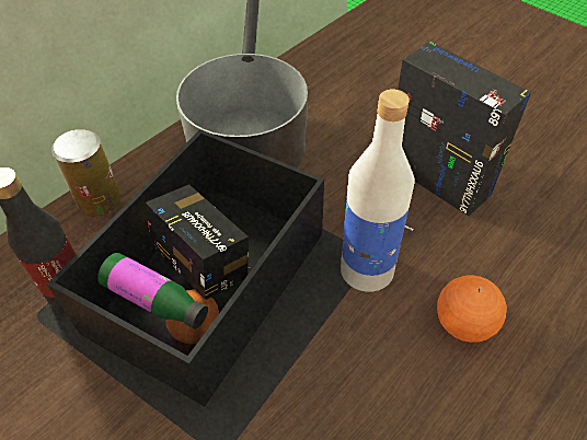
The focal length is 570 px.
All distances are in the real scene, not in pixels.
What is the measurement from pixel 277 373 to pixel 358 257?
178 millimetres

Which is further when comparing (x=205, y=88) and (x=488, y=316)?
(x=205, y=88)

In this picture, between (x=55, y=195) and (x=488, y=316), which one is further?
(x=55, y=195)

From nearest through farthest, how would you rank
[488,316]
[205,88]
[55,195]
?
[488,316] < [205,88] < [55,195]

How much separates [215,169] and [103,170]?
0.159 m

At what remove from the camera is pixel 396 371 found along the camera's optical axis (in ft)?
2.315

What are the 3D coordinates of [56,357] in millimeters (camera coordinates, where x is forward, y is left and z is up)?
(725, 302, -175)

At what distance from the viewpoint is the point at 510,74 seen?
1.082 meters

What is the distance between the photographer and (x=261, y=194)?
840mm

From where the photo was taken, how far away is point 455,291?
0.696 metres

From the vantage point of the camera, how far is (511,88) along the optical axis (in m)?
0.740

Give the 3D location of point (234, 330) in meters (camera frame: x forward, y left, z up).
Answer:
(0.670, 0.069, -0.130)

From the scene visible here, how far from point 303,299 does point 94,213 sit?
13.68 inches

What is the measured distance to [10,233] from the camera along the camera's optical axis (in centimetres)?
65.0

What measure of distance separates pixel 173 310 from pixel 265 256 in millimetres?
122

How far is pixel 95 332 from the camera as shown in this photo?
0.693m

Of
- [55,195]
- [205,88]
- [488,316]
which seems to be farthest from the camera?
[55,195]

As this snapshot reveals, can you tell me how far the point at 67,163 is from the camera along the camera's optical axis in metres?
0.782

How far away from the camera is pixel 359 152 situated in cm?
95.3

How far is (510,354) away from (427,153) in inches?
12.23

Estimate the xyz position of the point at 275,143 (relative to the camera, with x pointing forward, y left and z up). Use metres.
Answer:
(0.842, 0.026, 0.112)

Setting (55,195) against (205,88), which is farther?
(55,195)

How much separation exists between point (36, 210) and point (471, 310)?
1.704ft
